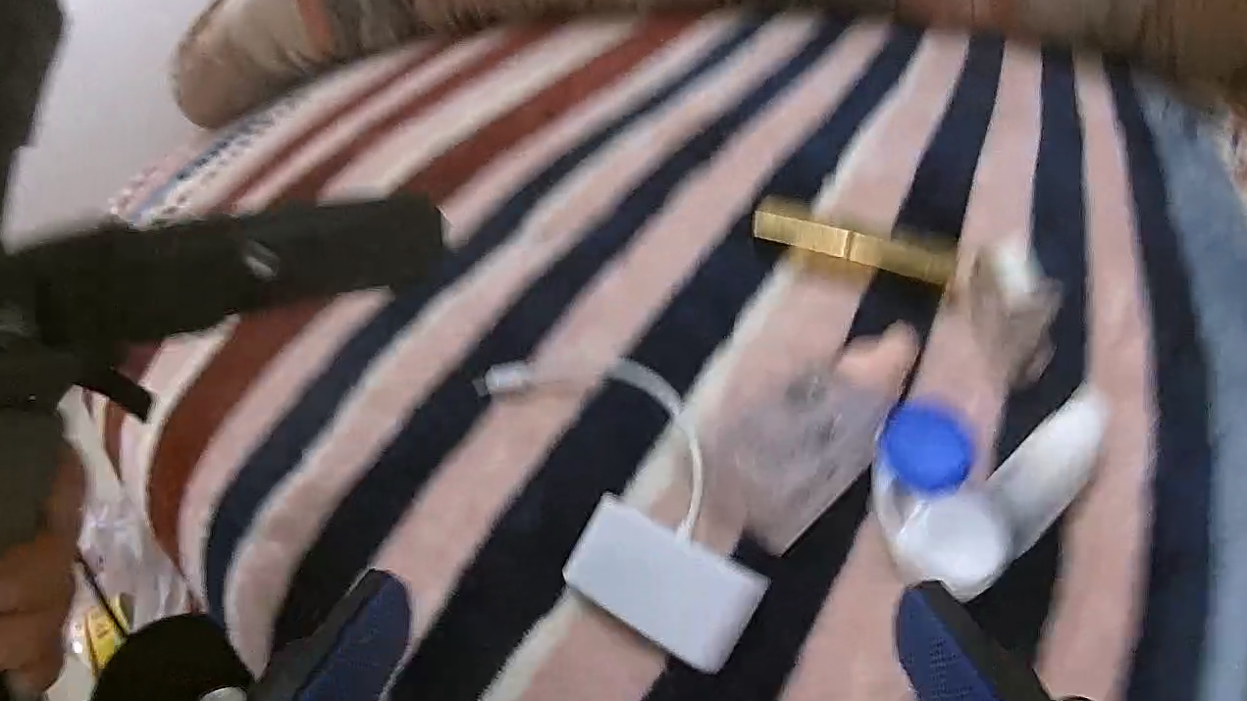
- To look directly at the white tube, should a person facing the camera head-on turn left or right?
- left
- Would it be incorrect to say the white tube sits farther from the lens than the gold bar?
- yes
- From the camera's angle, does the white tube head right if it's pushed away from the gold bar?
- yes
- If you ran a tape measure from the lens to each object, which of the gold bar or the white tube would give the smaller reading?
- the white tube
